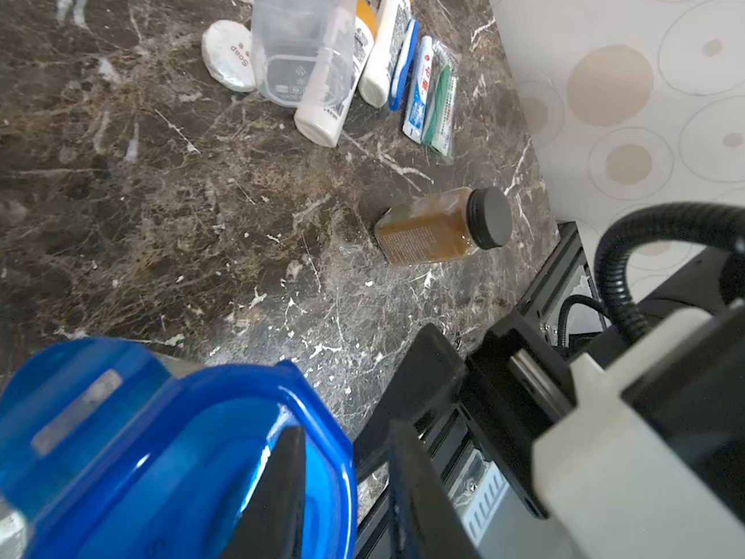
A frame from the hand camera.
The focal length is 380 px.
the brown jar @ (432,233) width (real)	5.1 cm
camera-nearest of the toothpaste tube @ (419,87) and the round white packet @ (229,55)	the round white packet
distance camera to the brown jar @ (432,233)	29.9 cm
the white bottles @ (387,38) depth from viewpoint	34.3 cm
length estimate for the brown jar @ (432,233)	11.1 cm
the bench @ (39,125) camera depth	20.0 cm
